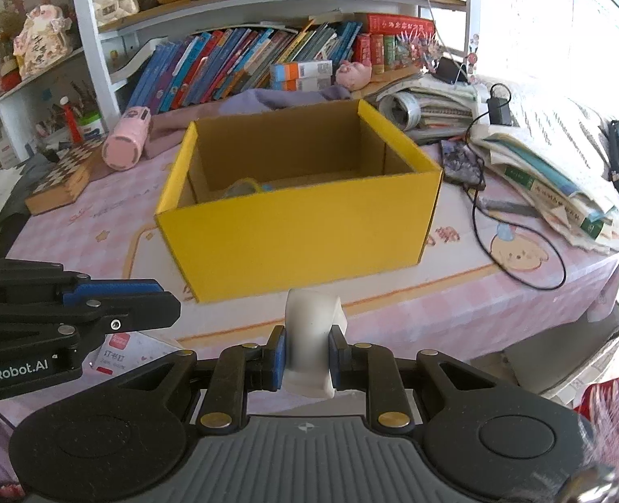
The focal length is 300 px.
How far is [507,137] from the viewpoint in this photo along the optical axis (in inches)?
17.50

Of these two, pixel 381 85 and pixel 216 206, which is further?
pixel 381 85

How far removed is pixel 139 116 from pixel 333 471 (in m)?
0.720

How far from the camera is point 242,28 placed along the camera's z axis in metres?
0.583

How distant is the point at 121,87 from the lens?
0.591 meters

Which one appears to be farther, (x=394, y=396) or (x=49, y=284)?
(x=49, y=284)

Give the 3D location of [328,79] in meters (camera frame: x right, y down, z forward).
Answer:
(0.049, -0.432, 0.669)

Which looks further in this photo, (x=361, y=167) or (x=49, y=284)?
(x=361, y=167)

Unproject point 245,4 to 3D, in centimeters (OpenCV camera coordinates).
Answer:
(-18.2, -72.5, 65.0)

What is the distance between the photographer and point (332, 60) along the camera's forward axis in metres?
0.681

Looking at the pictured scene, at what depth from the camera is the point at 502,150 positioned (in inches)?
17.29

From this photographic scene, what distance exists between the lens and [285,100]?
0.635 metres

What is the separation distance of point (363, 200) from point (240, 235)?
0.103m

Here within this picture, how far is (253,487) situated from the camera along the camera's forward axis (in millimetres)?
36

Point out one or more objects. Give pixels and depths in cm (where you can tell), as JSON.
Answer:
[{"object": "shelf", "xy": [280, 2]}, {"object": "pink cylinder", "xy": [126, 139], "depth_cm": 48.9}, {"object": "chessboard", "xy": [63, 173], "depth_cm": 48.0}, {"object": "charger cable", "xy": [561, 269]}, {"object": "white tape roll", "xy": [310, 335], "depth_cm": 13.3}, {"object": "open yellow cardboard box", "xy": [298, 242], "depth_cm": 25.9}]

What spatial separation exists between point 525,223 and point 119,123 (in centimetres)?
77.9

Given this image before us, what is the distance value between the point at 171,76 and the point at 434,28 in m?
0.742

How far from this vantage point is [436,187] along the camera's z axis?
0.246 meters
